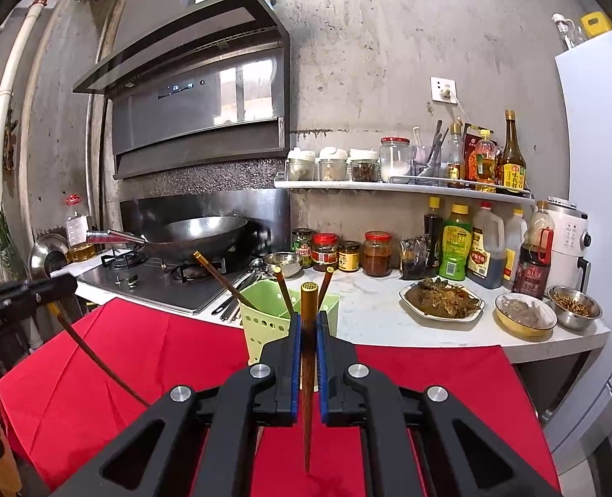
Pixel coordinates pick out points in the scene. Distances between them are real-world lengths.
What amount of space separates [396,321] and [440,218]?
1.274ft

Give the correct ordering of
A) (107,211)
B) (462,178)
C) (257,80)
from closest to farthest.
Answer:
(462,178) < (257,80) < (107,211)

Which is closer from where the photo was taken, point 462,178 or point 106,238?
point 106,238

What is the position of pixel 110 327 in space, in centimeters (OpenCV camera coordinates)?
(-47.8, 18.7, 47.0)

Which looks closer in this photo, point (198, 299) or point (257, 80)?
point (198, 299)

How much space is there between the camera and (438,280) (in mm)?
645

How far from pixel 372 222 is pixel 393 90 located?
17.81 inches

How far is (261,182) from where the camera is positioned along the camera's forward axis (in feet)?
2.873

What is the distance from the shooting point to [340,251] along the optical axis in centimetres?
82.7

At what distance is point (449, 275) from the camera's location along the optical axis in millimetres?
731

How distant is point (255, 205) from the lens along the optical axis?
90.2 centimetres

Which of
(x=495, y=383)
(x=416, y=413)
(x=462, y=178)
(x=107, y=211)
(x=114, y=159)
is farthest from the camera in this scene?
(x=107, y=211)

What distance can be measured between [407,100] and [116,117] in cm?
126.8

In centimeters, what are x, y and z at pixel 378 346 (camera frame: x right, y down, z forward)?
(13.6, 18.5, 44.6)

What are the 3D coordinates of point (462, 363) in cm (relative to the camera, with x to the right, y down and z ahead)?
(28.4, 20.5, 36.6)

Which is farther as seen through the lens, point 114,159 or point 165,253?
point 114,159

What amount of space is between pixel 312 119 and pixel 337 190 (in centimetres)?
25.6

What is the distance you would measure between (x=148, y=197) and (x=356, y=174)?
0.928m

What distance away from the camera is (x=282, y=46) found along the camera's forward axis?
2.122ft

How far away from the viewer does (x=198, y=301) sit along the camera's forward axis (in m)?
0.617

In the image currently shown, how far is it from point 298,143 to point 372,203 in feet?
1.028

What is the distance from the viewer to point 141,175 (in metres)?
0.996

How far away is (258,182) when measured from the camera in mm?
879
